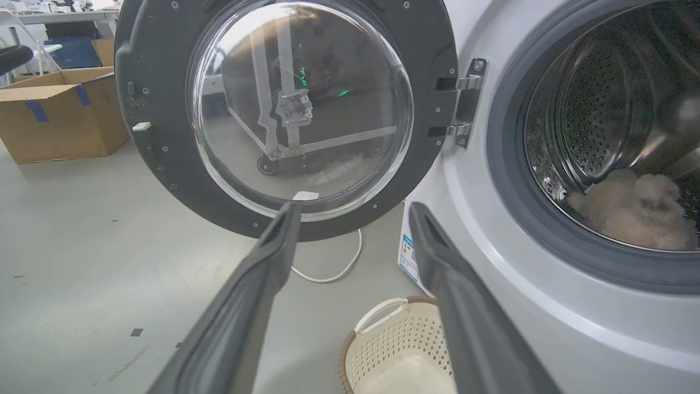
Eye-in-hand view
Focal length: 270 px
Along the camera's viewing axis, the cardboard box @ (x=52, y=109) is 113 cm out.
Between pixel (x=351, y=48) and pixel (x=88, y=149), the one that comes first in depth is pixel (x=351, y=48).
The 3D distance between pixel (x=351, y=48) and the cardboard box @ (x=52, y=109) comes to 158 cm.
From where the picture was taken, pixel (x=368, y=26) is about 32 cm away.
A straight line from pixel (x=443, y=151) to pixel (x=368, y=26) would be 27 cm long.
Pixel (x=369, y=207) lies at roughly 47 cm from the camera.
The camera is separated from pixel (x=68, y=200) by 104 cm.
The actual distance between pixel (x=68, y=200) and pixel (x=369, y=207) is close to 132 cm.
